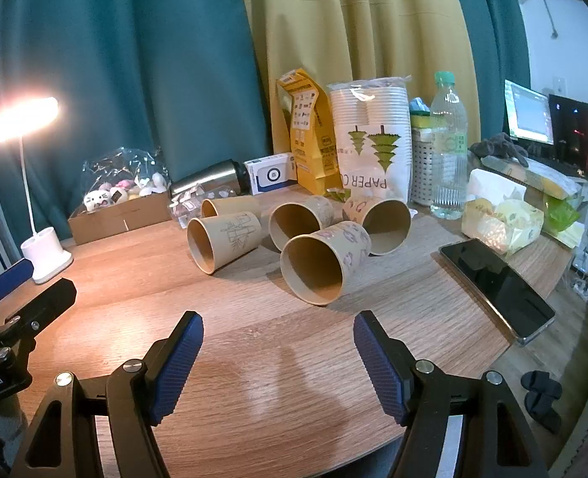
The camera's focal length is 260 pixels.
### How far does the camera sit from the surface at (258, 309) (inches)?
about 10.0 in

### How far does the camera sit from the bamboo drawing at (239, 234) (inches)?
about 12.6 in

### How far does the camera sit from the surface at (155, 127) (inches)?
about 20.2 in

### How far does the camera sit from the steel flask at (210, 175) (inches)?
about 21.2 in

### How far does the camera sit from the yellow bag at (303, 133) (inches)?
about 19.6 in

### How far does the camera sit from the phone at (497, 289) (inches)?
about 8.1 in

